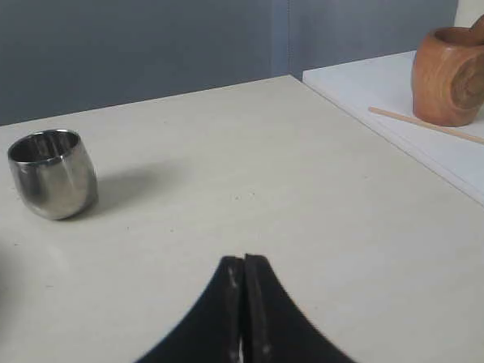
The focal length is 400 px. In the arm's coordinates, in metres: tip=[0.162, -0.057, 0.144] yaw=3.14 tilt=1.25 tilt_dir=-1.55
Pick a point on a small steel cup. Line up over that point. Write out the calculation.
Small steel cup: pixel (53, 174)
Where the gripper would land: below the picture
Gap right in the picture ~ -0.188 m
Gap up in the picture ~ 0.228 m
Picture right, in the arm's axes = (cos(yaw), sin(yaw)) = (cos(3.14), sin(3.14)) = (-1.000, 0.002)
Picture up, in the arm's axes = (-sin(yaw), cos(yaw)) = (-0.002, -1.000)
Move = gap right * picture right + gap up * picture up = -0.188 * (-1.000, 0.002) + 0.228 * (-0.002, -1.000) = (0.188, -0.228) m
Target = tip + move = (0.162, -0.057) + (0.188, -0.228) = (0.350, -0.285) m
Length of the move = sqrt(0.188**2 + (-0.228)**2) = 0.296 m
Already lined up (within 0.02 m)? 0.296 >= 0.02, so no
